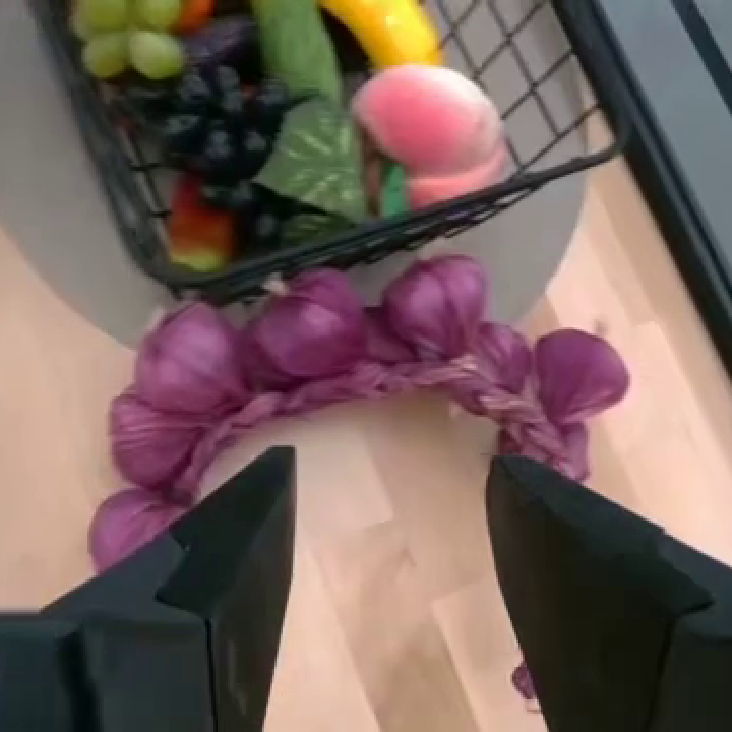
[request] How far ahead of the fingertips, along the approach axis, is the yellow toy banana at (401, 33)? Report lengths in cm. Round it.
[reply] 28
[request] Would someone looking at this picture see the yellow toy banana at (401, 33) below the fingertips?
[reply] no
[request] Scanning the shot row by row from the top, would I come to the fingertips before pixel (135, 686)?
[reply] yes
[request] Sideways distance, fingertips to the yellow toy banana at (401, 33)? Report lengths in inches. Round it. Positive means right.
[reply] +1
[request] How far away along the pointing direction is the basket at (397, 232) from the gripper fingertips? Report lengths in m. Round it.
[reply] 0.21
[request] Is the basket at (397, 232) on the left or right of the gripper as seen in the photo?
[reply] right
